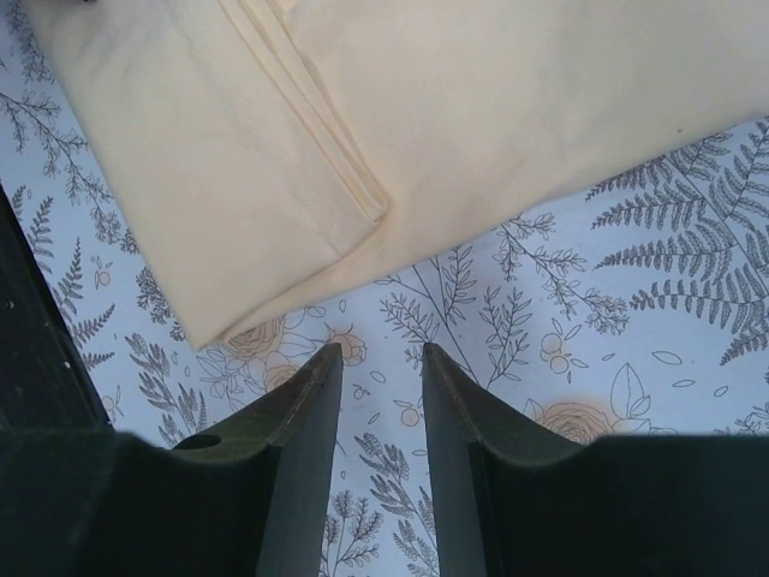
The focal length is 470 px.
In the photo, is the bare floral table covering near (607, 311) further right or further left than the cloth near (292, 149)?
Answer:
Right
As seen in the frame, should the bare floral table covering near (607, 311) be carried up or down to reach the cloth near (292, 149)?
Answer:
Up
